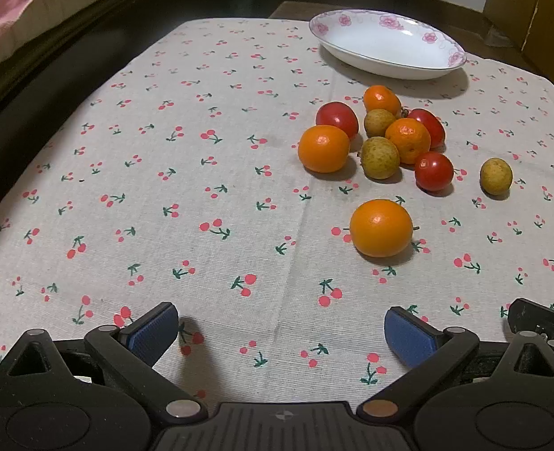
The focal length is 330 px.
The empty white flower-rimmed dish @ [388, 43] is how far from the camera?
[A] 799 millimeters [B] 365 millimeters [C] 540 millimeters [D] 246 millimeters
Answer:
B
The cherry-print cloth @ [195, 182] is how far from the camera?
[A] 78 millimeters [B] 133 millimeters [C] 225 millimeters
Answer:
C
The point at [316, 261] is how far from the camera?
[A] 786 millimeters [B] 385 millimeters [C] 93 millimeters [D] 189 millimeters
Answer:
D
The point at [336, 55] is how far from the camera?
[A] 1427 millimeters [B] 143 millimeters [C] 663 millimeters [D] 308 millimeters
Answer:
D
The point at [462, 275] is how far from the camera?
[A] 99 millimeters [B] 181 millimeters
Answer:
B
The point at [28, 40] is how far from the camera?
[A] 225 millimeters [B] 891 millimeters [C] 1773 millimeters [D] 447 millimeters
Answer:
A
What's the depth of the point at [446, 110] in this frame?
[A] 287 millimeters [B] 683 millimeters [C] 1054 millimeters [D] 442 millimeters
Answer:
A
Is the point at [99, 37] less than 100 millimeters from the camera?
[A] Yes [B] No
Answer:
B
